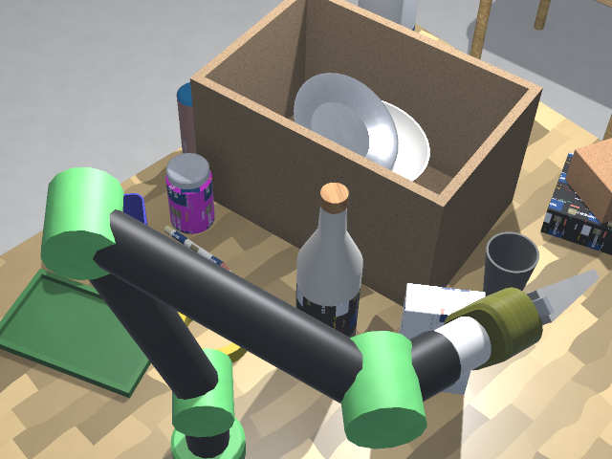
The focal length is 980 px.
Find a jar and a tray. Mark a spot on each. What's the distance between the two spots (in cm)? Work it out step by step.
Jar: pixel (190, 193), depth ~ 132.0 cm
Tray: pixel (73, 334), depth ~ 127.1 cm
Difference in the image plane ~ 23.5 cm
Depth difference = 132.0 - 127.1 = 4.9 cm
Total distance = sqrt(difference in the image plane**2 + depth difference**2) = sqrt(23.5**2 + 4.9**2) = 24.0 cm
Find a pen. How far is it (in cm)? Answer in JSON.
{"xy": [193, 246], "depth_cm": 136.2}
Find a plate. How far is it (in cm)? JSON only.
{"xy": [348, 117], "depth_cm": 137.6}
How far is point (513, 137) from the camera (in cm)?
127.0
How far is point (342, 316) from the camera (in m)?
1.150
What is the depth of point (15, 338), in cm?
126.4
